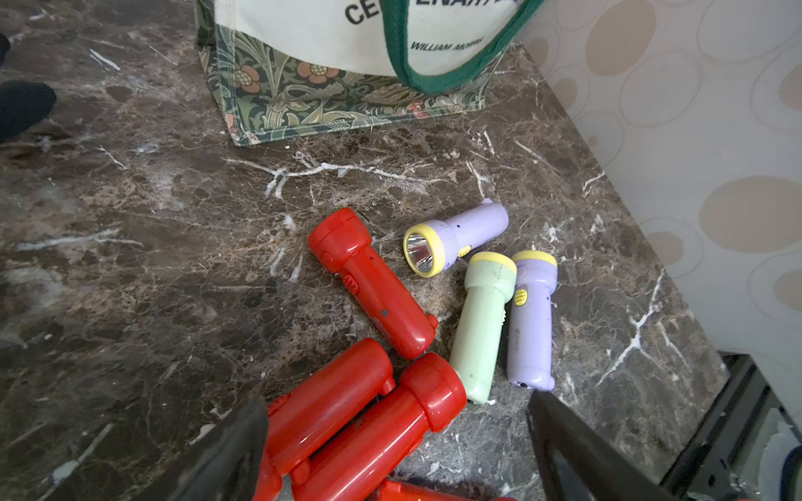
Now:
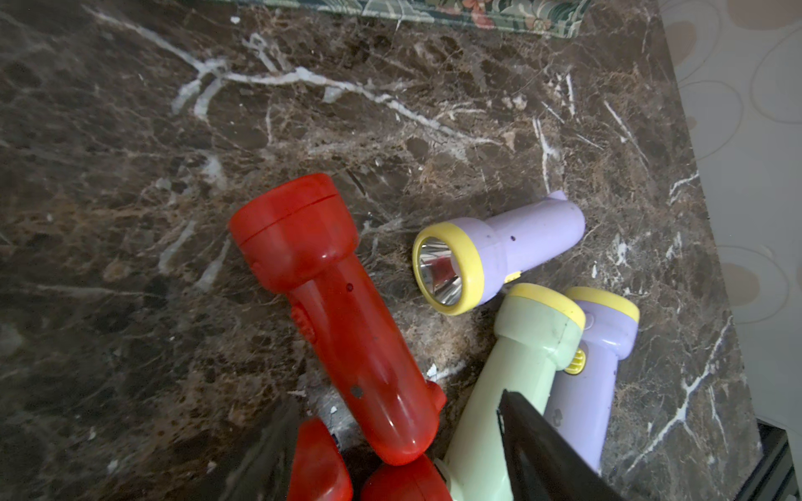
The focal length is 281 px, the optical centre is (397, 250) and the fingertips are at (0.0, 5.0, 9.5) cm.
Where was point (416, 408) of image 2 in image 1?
[419, 321]
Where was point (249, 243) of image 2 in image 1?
[319, 245]
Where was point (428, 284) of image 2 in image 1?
[414, 263]
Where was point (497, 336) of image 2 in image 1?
[466, 290]
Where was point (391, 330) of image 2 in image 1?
[397, 281]
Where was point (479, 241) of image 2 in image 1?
[436, 227]
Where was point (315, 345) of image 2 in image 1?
[358, 294]
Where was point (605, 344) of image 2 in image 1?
[537, 282]
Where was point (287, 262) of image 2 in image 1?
[338, 251]
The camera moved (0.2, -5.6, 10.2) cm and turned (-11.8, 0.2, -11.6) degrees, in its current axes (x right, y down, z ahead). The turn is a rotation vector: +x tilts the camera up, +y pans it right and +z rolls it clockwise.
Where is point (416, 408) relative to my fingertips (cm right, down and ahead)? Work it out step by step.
Match in image 1: (419, 321)
Lens distortion: small
Corrected for the turn = (419, 321) rotated by (11.8, -0.2, 11.6) degrees = (409, 265)
Parallax in y = 265 − 408 = -143 px
Pixels from centre = 265 − 250 = 15 px
Depth = (focal length × move down − pixels from centre × move ahead) ÷ parallax = (281 × (-5.6) − 15 × 10.2) ÷ (-143) = (-1573.6 − 153) ÷ (-143) = -1726.6 ÷ (-143) = 12.1 cm
Right of the camera ≈ 0.8 cm
Down from the camera ≈ 6.4 cm
From the fingertips = (right, down, depth) − fingertips = (0.8, 6.4, 12.1) − (0.0, 5.0, 9.5) = (0.8, 1.4, 2.6) cm
Would the fingertips close on that exact spot? no
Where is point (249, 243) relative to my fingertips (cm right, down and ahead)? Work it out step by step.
Match in image 1: (319, 245)
Lens distortion: small
Corrected for the turn = (319, 245) rotated by (11.8, -0.2, 11.6) degrees = (324, 170)
Parallax in x = 324 − 249 = 75 px
Pixels from centre = 324 − 397 = -73 px
Depth = (focal length × move right − pixels from centre × move ahead) ÷ parallax = (281 × 0.2 − (-73) × 10.2) ÷ 75 = (56.2 − (-744.6)) ÷ 75 = 800.8 ÷ 75 = 10.7 cm
Right of the camera = (x − centre x) × depth ÷ focal length = (249 − 397) × 10.7 ÷ 281 = -5.6 cm
Down from the camera = (y − centre y) × depth ÷ focal length = (243 − 250) × 10.7 ÷ 281 = -0.3 cm
From the fingertips = (right, down, depth) − fingertips = (-5.6, -0.3, 10.7) − (0.0, 5.0, 9.5) = (-5.6, -5.3, 1.2) cm
Would the fingertips close on that exact spot? no
